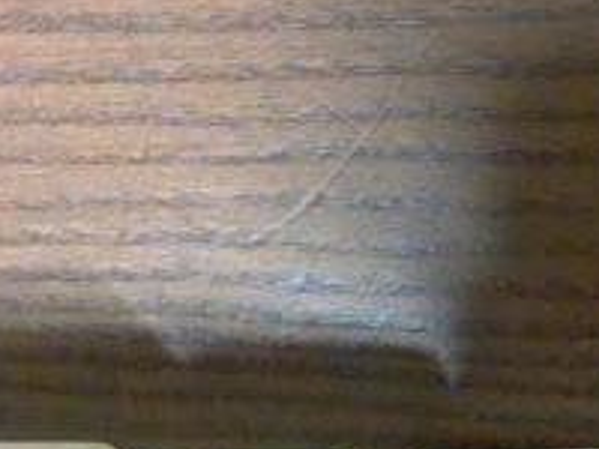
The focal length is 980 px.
**What depth does the camera see point <558, 294> at? I need it in cm. Answer in a sentence.**
From where the picture was taken, point <558, 294> is about 9.9 centimeters away.

**Is the camera more than 7.7 centimeters away from point <184, 28>?**
Yes

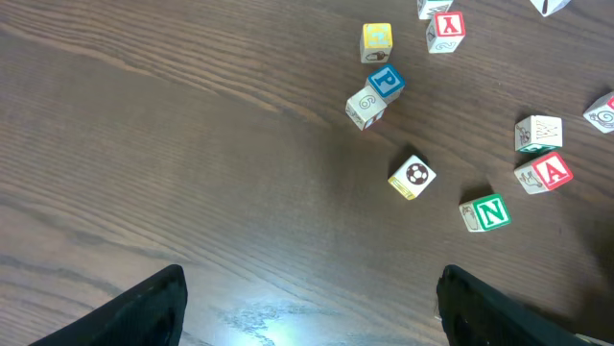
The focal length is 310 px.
**What depth does the camera see point <62, 147> at? I need it in cm. Answer in a sentence.**
From where the picture was taken, point <62, 147> is about 35.3 centimeters away.

**Is the camera more than 80 centimeters away from point <303, 182>?**
No

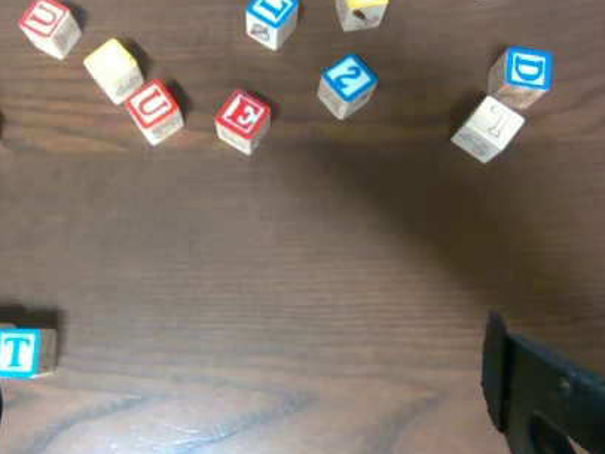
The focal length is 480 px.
**What depth does the camera see point <256, 183> at? I need it in cm. Answer in a sentence.**
From where the picture was taken, point <256, 183> is about 36.1 centimeters away.

**Is the camera more than 30 centimeters away from point <443, 221>?**
Yes

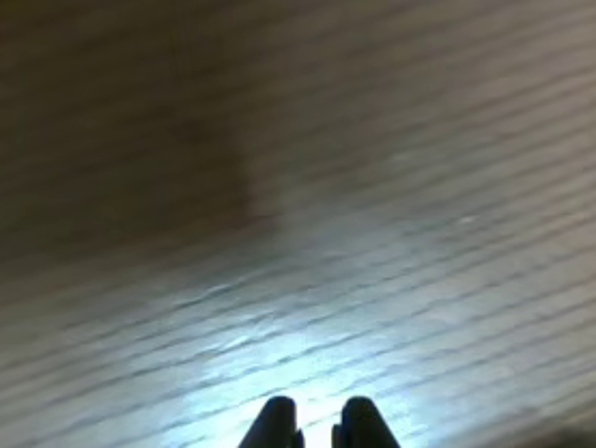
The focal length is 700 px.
**What depth does the camera see point <149, 20> at? I need it in cm. Answer in a sentence.**
From where the picture was taken, point <149, 20> is about 11.7 centimeters away.

**Is the camera more than 6.2 centimeters away from point <313, 403>?**
Yes

